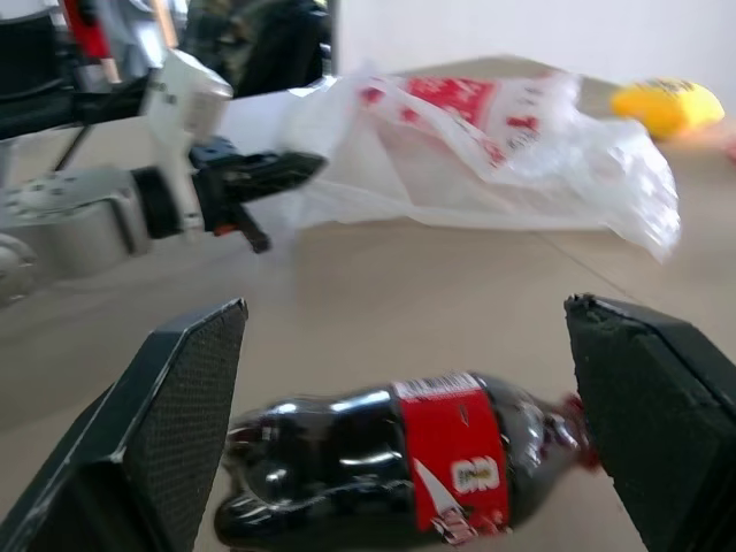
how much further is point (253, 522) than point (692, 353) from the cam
79 mm
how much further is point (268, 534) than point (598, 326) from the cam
59 mm
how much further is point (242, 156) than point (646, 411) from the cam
206 mm
